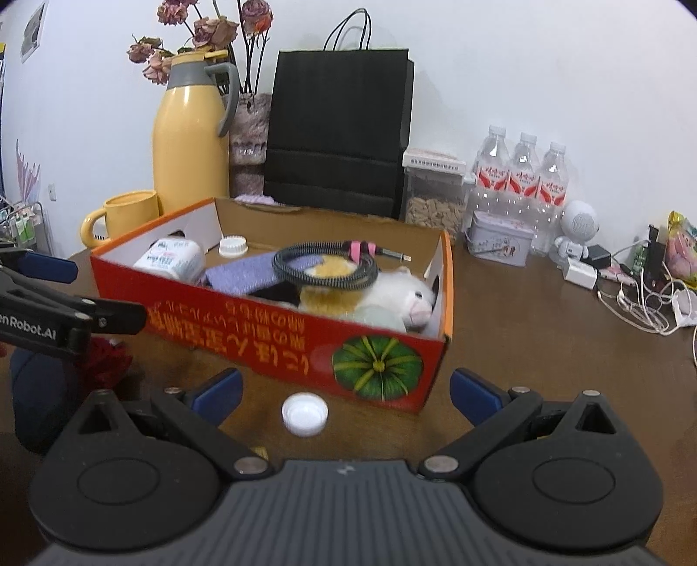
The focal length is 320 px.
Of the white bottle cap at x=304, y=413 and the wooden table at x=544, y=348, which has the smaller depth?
white bottle cap
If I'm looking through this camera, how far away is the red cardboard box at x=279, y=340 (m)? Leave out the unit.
0.214
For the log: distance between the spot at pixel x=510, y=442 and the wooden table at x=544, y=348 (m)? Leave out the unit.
0.285
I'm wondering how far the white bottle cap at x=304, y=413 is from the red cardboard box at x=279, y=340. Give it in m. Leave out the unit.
0.052
